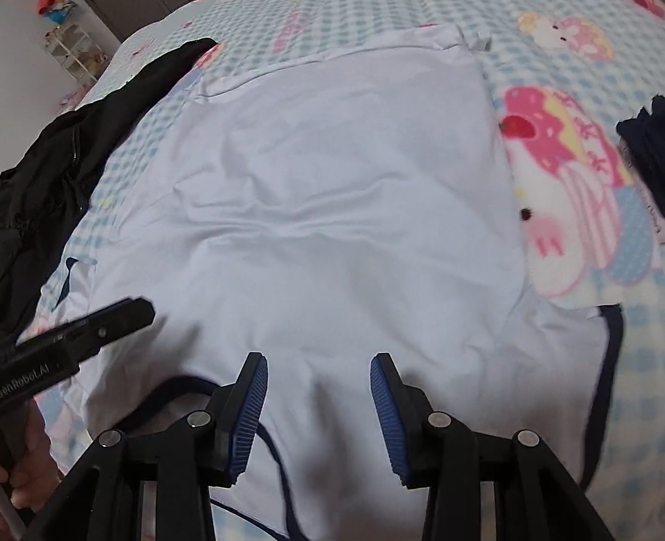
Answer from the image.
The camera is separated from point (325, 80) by 29.1cm.
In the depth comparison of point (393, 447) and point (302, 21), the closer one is point (393, 447).
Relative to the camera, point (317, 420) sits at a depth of 15.4cm.
